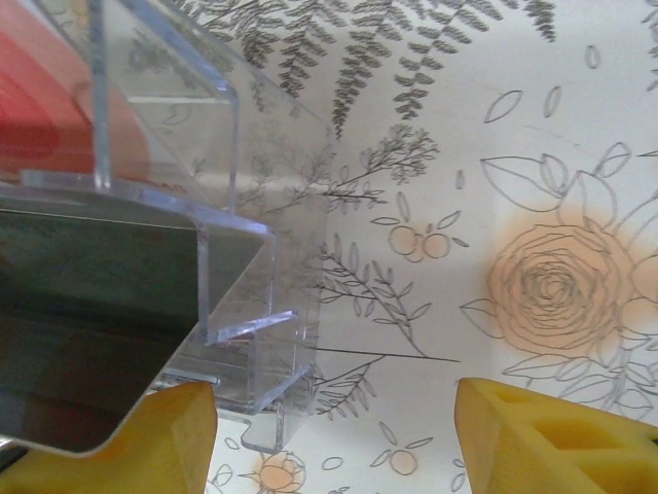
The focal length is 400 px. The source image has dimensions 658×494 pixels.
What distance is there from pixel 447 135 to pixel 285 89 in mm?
56

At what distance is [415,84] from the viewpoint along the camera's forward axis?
0.12 meters

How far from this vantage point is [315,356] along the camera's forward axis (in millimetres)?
142

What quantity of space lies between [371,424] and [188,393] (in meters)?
0.08

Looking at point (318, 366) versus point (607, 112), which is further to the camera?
point (318, 366)

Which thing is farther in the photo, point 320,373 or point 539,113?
point 320,373

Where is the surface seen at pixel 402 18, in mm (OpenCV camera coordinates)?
(22, -71, 123)

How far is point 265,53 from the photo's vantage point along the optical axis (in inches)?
5.26

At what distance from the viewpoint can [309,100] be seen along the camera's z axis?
0.433 feet

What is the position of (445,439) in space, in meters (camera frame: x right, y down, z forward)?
(0.038, 0.065, 0.135)

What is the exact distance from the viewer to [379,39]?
0.12m

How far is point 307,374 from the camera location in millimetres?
143

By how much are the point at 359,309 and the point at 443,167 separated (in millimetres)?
54

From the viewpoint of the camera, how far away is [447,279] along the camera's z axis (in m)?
0.13

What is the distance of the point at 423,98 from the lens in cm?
12.4

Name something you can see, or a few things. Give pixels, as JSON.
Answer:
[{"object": "black card", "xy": [93, 309]}, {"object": "tray wall", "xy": [256, 340]}, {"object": "reddish card", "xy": [47, 114]}]

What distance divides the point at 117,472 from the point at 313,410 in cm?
9.4
